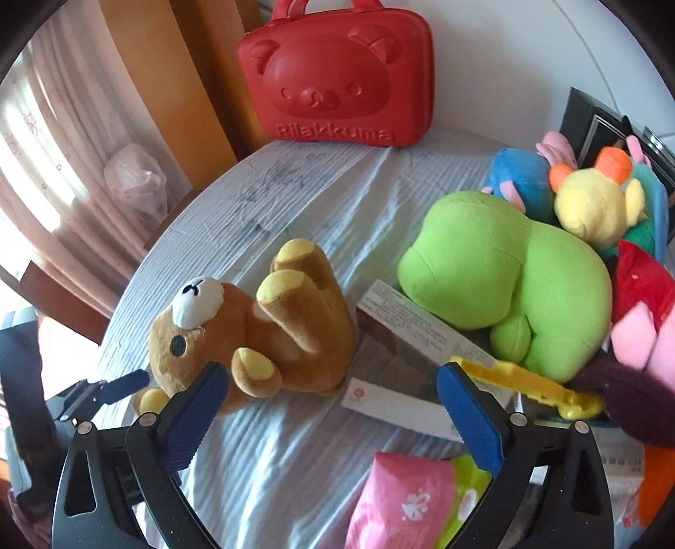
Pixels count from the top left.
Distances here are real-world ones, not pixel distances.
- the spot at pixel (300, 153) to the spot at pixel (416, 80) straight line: 231 mm
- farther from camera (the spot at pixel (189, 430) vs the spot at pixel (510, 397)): the spot at pixel (510, 397)
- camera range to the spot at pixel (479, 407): 71 mm
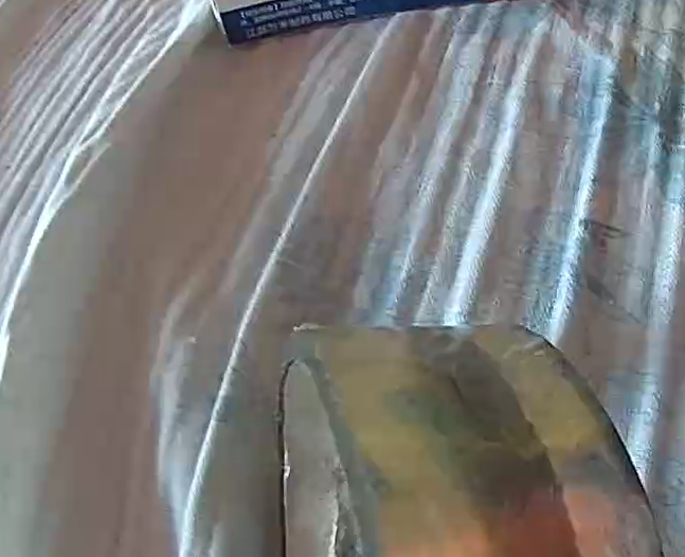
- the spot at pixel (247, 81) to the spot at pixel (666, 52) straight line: 135 mm
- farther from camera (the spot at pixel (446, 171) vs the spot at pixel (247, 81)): the spot at pixel (247, 81)
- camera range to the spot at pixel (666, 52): 187 mm
